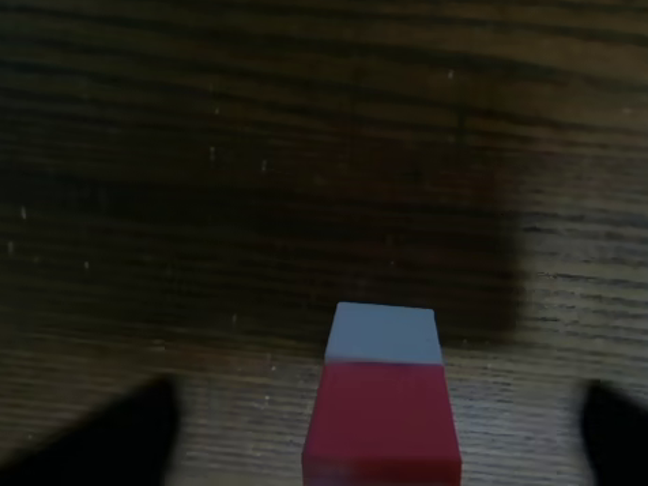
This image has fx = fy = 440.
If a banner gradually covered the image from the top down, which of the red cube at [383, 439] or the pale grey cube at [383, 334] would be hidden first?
the pale grey cube
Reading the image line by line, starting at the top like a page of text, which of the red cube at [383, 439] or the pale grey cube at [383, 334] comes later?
the red cube
